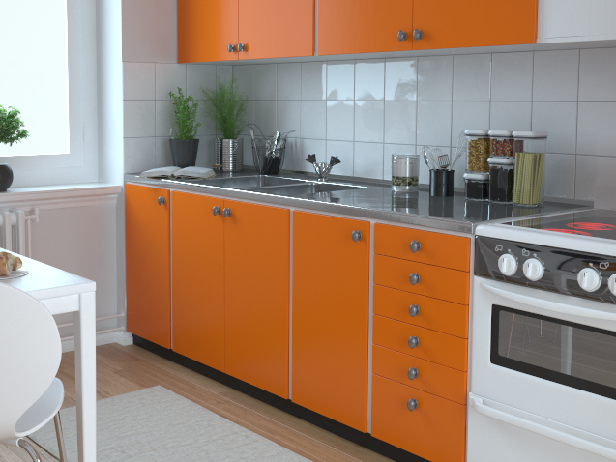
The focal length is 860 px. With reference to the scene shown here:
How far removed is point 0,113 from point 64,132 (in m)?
0.47

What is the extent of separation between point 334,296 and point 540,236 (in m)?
0.90

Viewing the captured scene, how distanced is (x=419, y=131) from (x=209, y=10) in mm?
1223

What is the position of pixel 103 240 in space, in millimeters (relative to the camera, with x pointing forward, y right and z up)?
(4262, -1022, -46)

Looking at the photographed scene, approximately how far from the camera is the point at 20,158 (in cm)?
408

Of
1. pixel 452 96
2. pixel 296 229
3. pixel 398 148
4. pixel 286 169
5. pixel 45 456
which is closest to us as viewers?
pixel 45 456

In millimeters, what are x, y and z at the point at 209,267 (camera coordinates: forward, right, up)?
(3695, -426, -155)

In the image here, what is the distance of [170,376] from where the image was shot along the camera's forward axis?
3845 mm

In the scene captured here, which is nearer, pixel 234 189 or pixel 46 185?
pixel 234 189

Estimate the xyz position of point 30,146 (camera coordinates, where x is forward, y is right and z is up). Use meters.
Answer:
(4.11, -1.36, 0.41)

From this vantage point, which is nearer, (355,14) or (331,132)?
(355,14)

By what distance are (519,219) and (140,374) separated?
196cm

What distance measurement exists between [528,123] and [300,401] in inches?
53.3

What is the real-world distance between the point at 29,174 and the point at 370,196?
1.83 meters

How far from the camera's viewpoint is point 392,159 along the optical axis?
3.46 meters

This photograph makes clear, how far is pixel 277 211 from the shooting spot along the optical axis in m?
3.31

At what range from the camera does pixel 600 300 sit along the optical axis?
2.31 meters

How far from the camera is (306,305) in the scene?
3.23 meters

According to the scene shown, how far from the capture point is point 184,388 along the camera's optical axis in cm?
370

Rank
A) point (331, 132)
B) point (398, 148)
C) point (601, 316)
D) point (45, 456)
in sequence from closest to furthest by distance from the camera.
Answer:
point (601, 316), point (45, 456), point (398, 148), point (331, 132)

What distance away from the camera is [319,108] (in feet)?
13.3

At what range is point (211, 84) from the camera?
4464 millimetres

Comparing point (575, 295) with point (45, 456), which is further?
point (45, 456)
